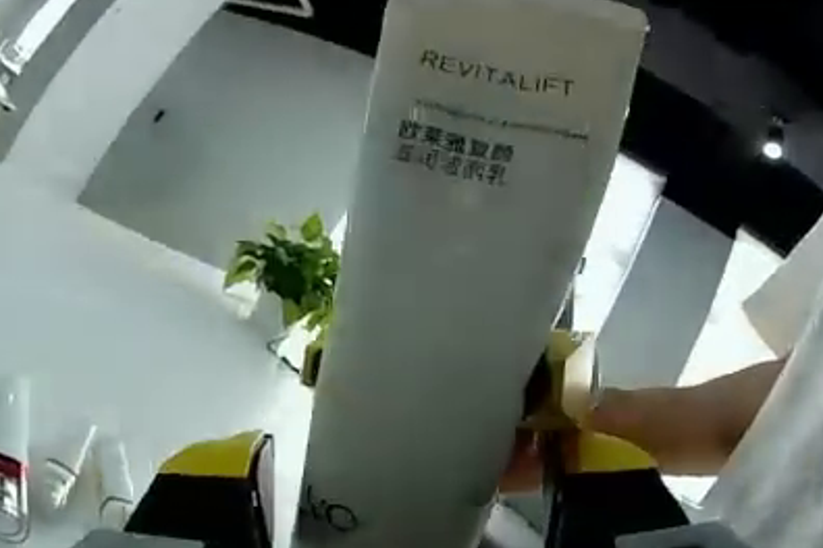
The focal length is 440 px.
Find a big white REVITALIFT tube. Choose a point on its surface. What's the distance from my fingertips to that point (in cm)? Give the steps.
Where the fingertips would meet: pixel (393, 401), depth ≈ 12.4 cm
Big white REVITALIFT tube: pixel (503, 77), depth ≈ 7.0 cm
Forward = object depth − fingertip depth = 7.0 − 12.4 = -5.4 cm
Right of the fingertips ≈ 2.0 cm
Down from the fingertips ≈ -7.7 cm
Straight-line distance = √(forward² + right² + down²) = √((-5.4)² + 2.0² + (-7.7)²) = 9.6 cm
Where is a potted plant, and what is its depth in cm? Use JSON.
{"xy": [291, 264], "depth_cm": 116.2}
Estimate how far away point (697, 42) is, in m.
1.82
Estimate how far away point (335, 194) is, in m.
2.83
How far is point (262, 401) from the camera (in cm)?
69.1
